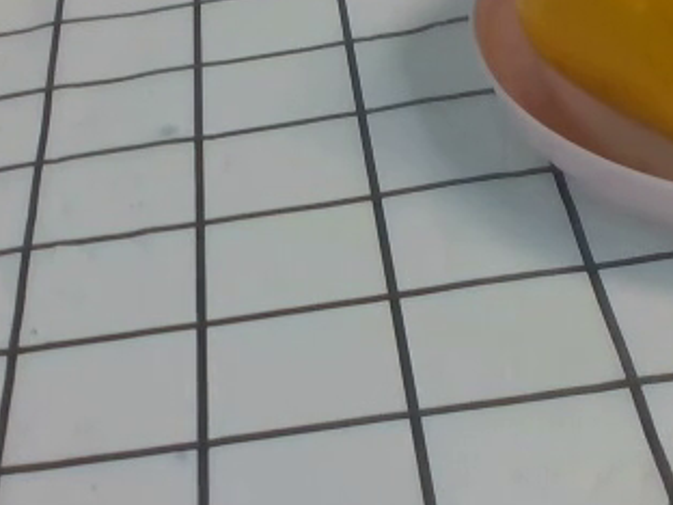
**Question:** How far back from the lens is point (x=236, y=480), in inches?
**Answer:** 11.0 in

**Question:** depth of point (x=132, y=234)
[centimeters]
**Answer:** 34.8 cm

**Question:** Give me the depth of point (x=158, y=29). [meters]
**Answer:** 0.425 m

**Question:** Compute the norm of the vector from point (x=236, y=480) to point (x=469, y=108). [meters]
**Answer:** 0.141 m

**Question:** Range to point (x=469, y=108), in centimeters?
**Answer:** 37.0 cm

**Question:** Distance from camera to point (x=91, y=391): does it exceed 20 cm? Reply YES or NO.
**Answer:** YES

